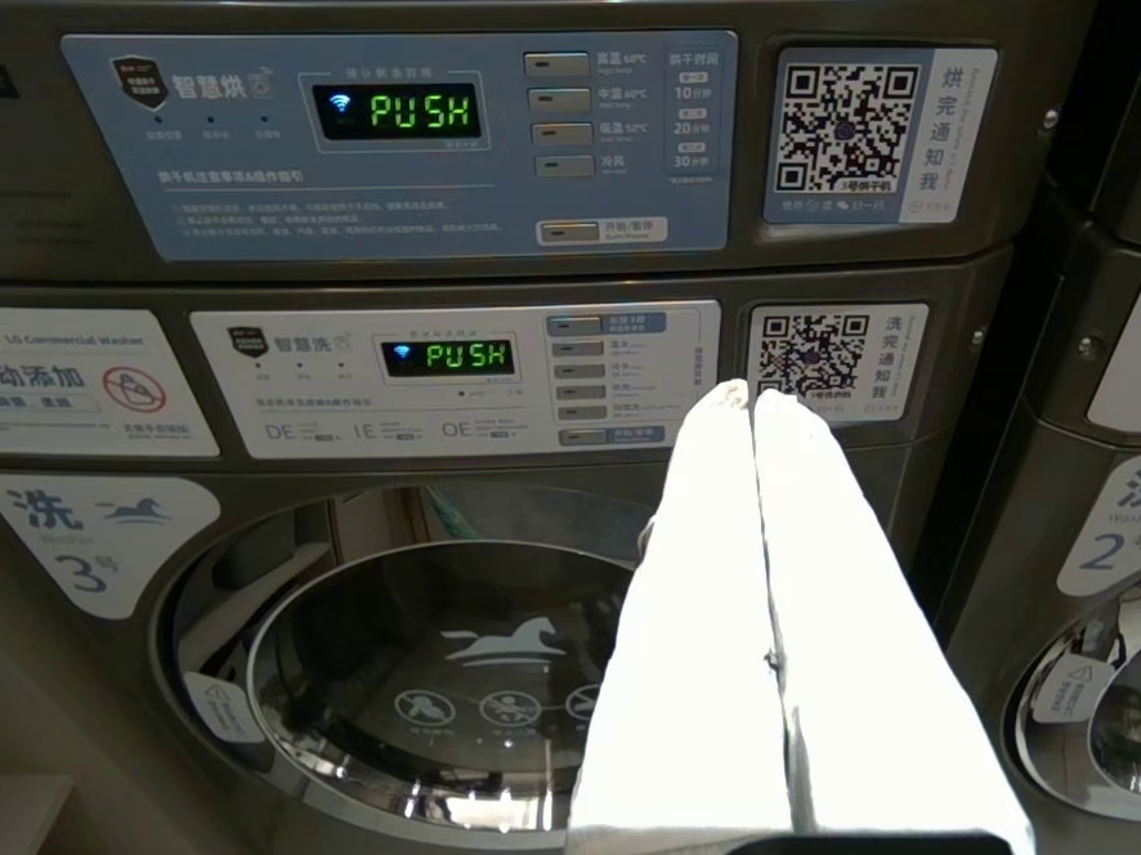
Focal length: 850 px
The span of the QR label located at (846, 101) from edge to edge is 0.06 m.
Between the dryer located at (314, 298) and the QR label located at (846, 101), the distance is 0.28 m.
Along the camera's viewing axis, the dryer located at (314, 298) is 0.44 m out.
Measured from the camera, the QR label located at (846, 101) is 0.39 m away.
